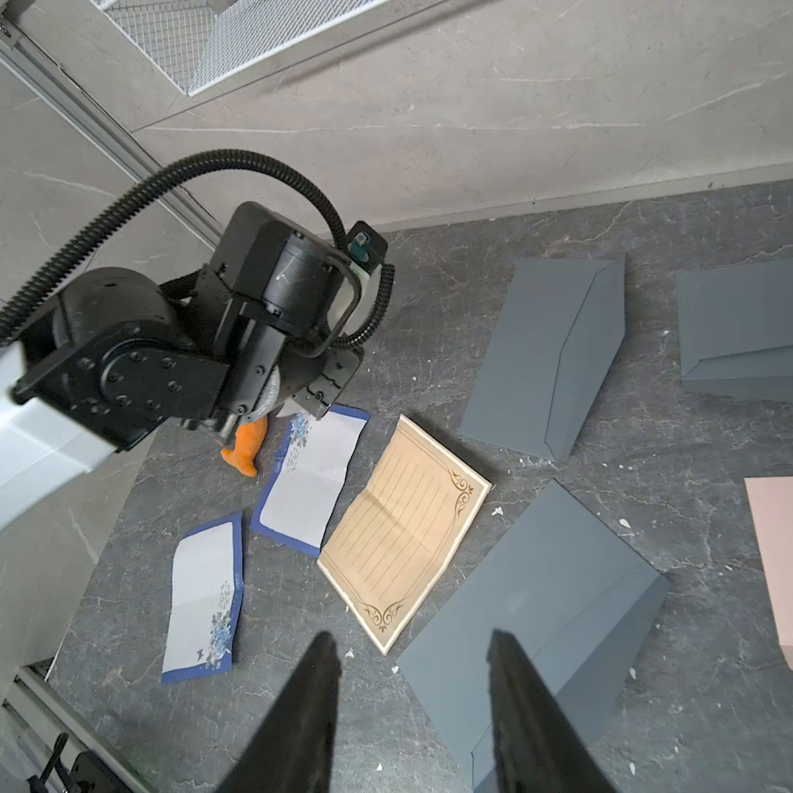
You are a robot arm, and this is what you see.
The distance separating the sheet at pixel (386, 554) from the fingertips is 39 cm.
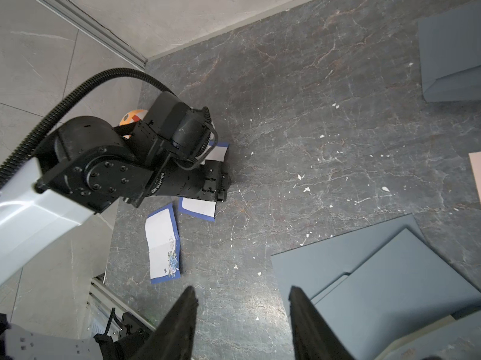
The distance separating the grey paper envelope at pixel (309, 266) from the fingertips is 27 cm.
